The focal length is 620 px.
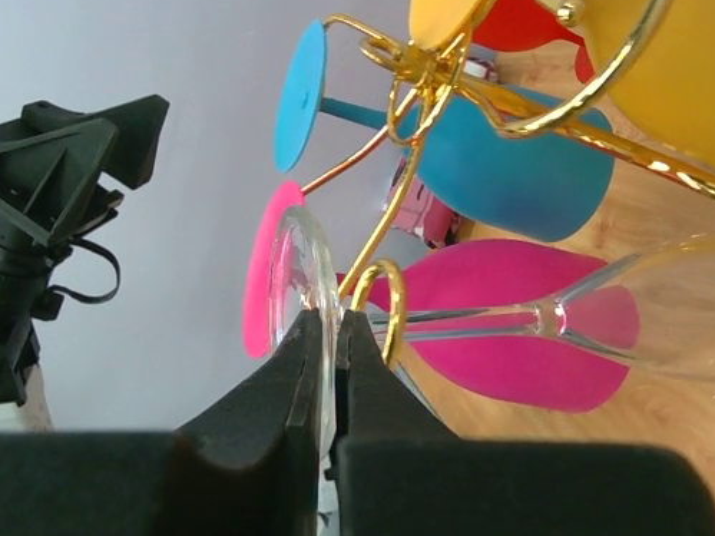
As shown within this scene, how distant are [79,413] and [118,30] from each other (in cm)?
53.1

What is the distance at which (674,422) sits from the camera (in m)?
0.462

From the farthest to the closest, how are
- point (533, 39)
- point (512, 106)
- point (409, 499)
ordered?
point (533, 39) > point (512, 106) > point (409, 499)

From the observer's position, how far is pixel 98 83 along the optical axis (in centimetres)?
75.1

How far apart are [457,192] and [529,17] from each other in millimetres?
335

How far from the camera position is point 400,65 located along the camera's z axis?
8.44 inches

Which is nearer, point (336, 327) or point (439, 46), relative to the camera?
point (336, 327)

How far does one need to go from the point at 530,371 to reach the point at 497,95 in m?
0.128

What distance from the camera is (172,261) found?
0.854 m

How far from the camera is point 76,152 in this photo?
1.206 ft

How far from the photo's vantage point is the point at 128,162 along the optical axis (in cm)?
43.1

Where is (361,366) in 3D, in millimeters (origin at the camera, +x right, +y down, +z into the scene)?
(1, 16, 103)

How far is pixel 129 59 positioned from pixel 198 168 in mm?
159

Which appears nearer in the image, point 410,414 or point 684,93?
point 410,414

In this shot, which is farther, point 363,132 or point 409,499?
point 363,132

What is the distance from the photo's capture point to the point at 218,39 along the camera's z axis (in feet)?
2.534

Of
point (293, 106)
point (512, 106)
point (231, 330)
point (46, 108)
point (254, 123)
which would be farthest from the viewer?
point (231, 330)

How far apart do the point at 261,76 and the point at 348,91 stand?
0.123m

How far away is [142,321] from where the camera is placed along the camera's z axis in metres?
0.871

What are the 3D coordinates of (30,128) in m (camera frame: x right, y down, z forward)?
(-0.236, -0.101, 0.439)

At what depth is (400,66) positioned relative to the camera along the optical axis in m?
0.215

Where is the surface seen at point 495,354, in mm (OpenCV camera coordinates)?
(62, 39, 279)

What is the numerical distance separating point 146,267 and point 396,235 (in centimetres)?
35.9
